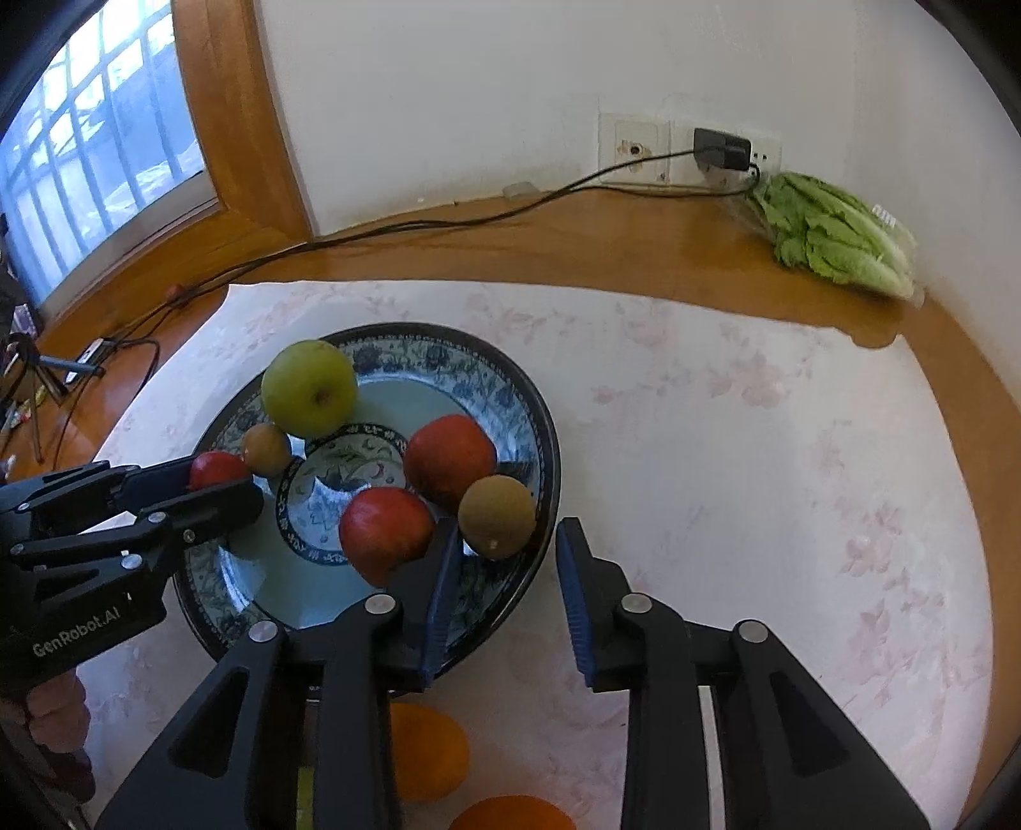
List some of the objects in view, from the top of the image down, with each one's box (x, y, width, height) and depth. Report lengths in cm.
white wall socket: [599, 113, 72, 72], 33.4 cm
white wall socket: [668, 120, 114, 70], 33.1 cm
black power adapter: [693, 128, 59, 44], 29.2 cm
blue patterned plate: [175, 322, 385, 349], 12.9 cm
green apple: [261, 340, 96, 99], 14.2 cm
brown round fruit: [403, 415, 93, 98], 12.5 cm
brown round fruit: [241, 423, 51, 55], 14.2 cm
brown round fruit: [458, 475, 78, 84], 11.0 cm
brown round fruit: [339, 487, 96, 100], 10.8 cm

